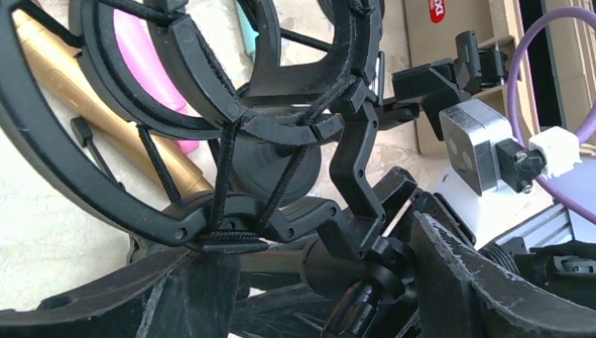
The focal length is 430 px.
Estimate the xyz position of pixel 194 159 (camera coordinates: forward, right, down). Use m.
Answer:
(0.399, -0.091, -0.009)

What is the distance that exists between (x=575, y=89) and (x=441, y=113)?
18.29 inches

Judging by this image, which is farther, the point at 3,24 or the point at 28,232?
the point at 28,232

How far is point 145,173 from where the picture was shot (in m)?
0.36

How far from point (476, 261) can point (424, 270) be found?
0.02 meters

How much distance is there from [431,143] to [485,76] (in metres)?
0.13

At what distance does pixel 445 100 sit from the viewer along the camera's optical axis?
0.830ft

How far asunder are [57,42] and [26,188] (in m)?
0.10

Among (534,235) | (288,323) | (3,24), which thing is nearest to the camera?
(3,24)

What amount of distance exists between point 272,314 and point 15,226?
20.8cm

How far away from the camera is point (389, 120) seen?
0.989 feet

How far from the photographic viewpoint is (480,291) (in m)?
0.08

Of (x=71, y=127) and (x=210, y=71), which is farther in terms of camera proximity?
(x=71, y=127)

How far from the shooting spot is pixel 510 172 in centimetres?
20.2

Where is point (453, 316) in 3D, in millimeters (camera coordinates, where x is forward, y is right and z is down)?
(82, 30, 28)

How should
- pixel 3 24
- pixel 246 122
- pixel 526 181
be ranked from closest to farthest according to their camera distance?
1. pixel 3 24
2. pixel 246 122
3. pixel 526 181

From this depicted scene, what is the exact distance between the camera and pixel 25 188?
328 mm

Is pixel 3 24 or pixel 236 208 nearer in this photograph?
pixel 3 24

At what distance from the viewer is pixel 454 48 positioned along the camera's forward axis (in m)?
0.52

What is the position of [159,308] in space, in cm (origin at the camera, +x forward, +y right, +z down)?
(8.1, -2.4, 2.5)

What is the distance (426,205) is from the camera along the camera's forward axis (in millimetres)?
244

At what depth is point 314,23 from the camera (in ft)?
1.65

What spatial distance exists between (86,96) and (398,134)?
1.200ft
